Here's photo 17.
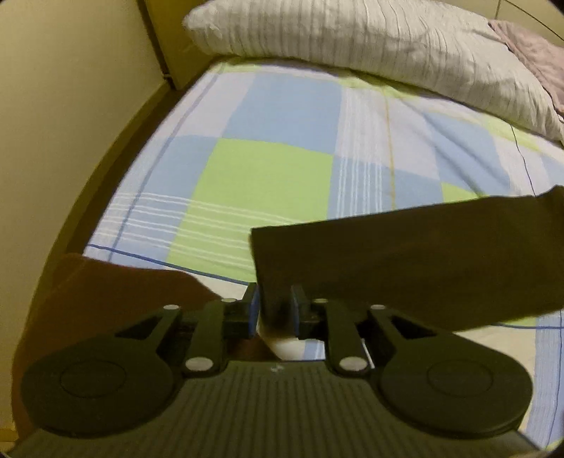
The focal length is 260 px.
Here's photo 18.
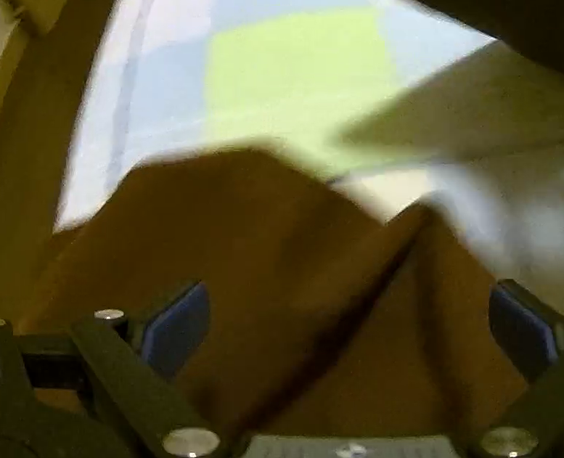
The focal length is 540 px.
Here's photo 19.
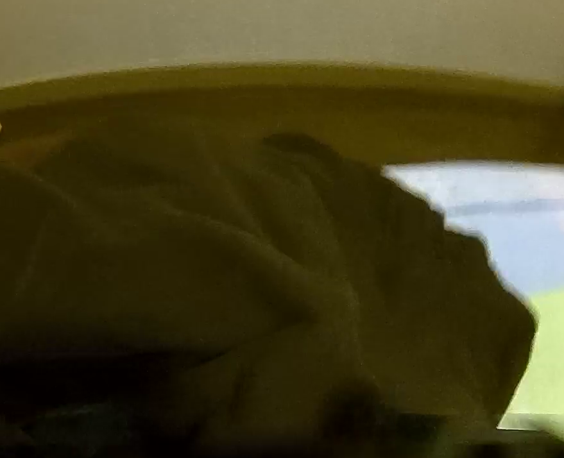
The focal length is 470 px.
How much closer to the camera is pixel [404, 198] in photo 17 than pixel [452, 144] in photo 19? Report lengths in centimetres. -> 78.0 centimetres
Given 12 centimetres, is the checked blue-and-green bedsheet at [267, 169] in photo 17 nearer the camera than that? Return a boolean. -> false
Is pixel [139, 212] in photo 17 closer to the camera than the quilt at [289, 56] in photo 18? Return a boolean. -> true
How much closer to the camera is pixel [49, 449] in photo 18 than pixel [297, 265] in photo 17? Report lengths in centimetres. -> 16.4 centimetres
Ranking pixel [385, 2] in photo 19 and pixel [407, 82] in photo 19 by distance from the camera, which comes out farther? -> pixel [407, 82] in photo 19
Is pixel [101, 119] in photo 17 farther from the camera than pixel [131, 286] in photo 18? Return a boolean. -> true
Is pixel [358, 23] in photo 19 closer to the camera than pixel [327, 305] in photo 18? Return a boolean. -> false
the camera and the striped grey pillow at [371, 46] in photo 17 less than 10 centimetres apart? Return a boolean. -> false
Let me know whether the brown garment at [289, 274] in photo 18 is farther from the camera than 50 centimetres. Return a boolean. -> false
